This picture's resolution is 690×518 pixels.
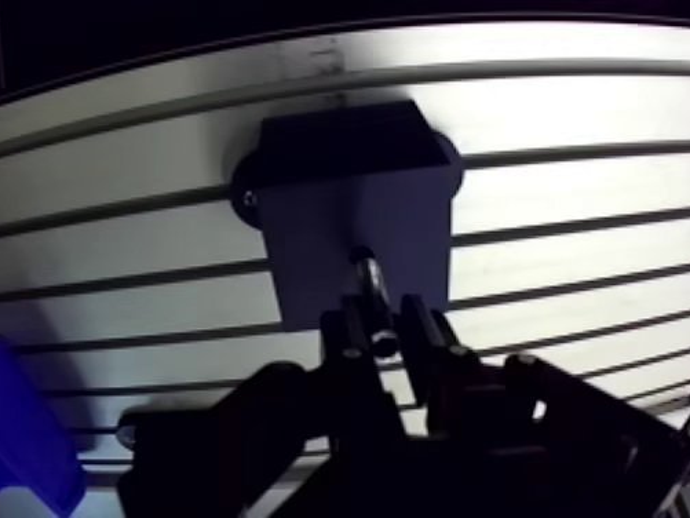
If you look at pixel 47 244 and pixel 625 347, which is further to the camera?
pixel 625 347

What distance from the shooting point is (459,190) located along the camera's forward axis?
26.6cm

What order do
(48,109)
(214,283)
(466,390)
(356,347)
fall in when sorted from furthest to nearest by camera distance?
(214,283), (48,109), (356,347), (466,390)

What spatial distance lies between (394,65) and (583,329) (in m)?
0.239

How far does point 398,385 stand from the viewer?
37.1 centimetres

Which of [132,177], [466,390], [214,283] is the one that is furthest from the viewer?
[214,283]

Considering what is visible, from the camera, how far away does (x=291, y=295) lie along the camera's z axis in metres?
0.220

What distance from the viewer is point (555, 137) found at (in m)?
0.263

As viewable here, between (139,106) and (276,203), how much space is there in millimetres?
104

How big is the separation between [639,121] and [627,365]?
0.227m

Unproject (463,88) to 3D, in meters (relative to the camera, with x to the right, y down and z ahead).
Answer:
(0.059, -0.082, 0.244)

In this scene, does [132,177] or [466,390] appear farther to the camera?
[132,177]

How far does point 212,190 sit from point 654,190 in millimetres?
265

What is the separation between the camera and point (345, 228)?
20.3 centimetres

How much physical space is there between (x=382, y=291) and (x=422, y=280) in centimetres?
4.0

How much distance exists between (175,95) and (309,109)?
0.064m

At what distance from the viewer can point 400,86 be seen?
242mm

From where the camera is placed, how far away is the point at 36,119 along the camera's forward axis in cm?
22.8

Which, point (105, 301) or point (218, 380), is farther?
point (218, 380)

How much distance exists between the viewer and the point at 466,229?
0.294 m

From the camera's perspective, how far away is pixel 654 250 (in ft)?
1.044

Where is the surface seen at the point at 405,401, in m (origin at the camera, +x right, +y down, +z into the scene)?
(0.046, 0.105, 0.382)

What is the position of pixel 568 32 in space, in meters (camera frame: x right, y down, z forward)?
(0.113, -0.111, 0.228)
